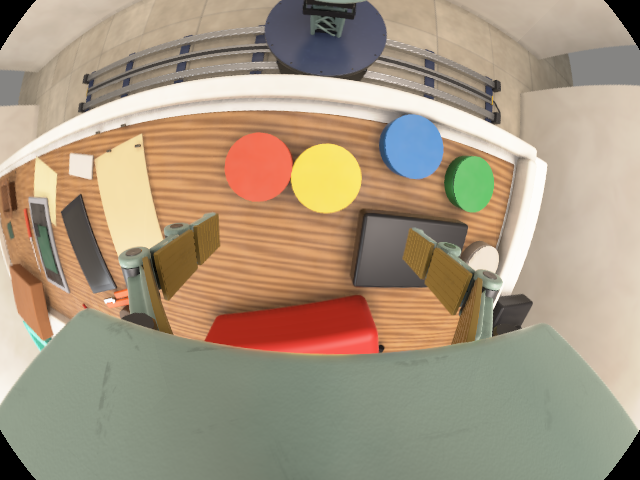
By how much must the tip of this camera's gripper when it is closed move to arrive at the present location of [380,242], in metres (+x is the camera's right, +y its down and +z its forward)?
(0.106, 0.007, 0.167)

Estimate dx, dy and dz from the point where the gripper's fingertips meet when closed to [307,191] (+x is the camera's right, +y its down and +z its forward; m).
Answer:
(-0.014, -0.072, 0.144)

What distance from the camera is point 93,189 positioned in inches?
13.32

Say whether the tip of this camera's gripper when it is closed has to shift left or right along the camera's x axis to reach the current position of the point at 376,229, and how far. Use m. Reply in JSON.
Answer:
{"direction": "right", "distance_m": 0.097}

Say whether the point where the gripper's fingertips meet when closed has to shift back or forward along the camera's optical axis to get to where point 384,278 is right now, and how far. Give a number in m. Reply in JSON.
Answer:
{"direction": "forward", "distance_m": 0.192}

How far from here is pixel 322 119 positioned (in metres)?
0.335

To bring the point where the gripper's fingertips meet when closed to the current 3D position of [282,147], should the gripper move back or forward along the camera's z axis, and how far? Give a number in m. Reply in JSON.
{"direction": "forward", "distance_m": 0.118}

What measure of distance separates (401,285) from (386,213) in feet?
0.467

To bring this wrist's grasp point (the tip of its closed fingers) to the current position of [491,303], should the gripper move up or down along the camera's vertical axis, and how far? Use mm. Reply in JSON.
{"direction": "down", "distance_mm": 40}

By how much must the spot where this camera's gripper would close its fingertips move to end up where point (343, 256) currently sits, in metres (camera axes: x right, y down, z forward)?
(0.050, 0.034, 0.222)

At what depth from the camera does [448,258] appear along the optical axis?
0.451ft

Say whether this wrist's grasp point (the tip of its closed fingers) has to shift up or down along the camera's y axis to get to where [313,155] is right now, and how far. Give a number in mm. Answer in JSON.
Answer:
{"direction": "up", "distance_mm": 125}

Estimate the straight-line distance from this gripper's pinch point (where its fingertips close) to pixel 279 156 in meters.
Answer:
0.183

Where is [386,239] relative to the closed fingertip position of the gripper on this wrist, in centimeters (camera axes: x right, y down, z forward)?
(11.7, 0.2, 16.5)

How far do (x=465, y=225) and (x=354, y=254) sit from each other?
0.225m

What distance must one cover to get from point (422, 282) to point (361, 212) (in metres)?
0.185

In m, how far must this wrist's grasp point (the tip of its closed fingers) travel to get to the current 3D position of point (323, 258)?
0.226

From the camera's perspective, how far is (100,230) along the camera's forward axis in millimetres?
375

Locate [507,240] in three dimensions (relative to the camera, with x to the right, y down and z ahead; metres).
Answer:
(0.443, 0.001, 0.400)

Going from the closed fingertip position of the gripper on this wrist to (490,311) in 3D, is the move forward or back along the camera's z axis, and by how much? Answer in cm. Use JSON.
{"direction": "back", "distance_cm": 10.8}
